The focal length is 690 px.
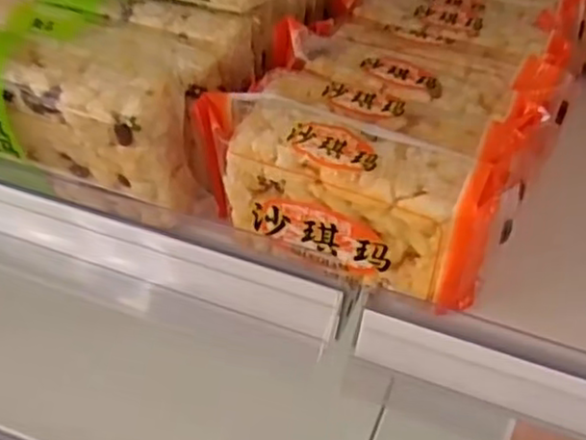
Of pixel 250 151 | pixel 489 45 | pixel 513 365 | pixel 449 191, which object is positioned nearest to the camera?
pixel 449 191

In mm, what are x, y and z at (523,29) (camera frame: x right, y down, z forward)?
(125, -103, 372)

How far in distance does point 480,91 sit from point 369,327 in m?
0.12

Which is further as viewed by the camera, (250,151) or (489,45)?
(489,45)

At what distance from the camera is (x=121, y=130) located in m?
0.30

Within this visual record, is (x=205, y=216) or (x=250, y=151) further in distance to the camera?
(x=205, y=216)

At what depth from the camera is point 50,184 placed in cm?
35.4

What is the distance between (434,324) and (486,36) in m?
0.16

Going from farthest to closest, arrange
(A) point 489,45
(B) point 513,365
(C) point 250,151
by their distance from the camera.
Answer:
(A) point 489,45
(B) point 513,365
(C) point 250,151

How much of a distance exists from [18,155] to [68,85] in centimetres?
5.7

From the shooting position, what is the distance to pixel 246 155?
0.29 meters

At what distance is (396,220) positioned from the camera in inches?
10.99

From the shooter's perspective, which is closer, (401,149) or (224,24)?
(401,149)

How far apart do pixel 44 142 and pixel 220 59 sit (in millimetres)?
88

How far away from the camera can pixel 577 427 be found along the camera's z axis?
1.043 ft

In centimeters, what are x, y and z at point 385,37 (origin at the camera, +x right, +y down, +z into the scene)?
(4.9, -9.6, 36.5)

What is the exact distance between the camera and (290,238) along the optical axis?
316 mm

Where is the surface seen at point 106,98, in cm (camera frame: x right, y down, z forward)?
(-7.6, -4.9, 29.4)

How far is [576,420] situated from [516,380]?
3.4 centimetres

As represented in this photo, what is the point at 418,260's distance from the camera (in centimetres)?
29.4

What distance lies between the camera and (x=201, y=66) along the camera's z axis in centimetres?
32.1

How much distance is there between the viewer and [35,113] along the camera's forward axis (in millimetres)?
313

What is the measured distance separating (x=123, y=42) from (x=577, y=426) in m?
0.28
